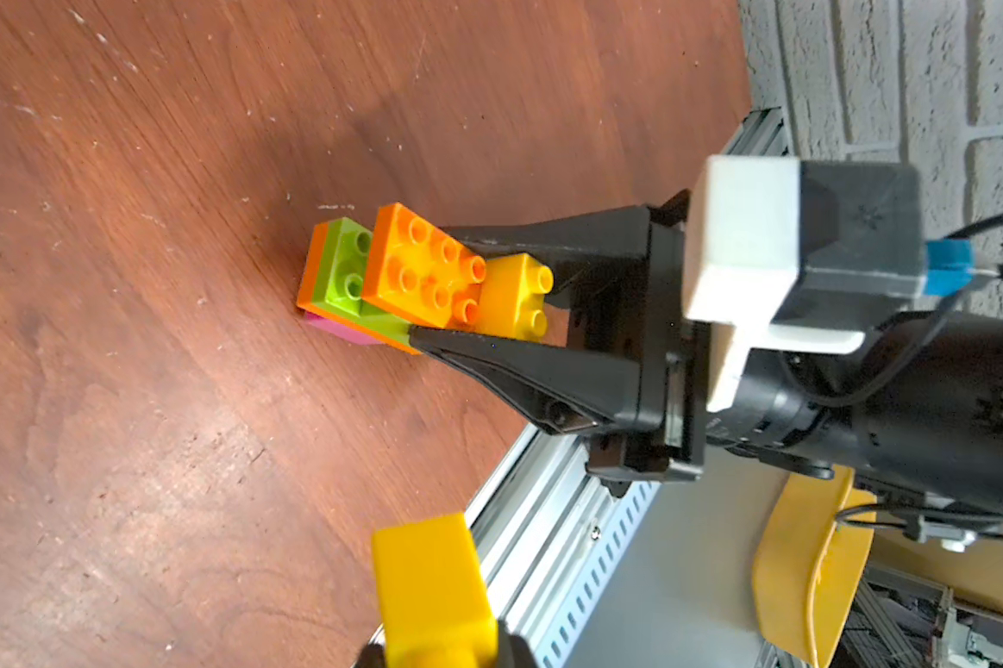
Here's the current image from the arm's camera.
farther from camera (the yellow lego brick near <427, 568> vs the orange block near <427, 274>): orange block
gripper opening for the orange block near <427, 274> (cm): 3
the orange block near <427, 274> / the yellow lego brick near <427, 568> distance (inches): 5
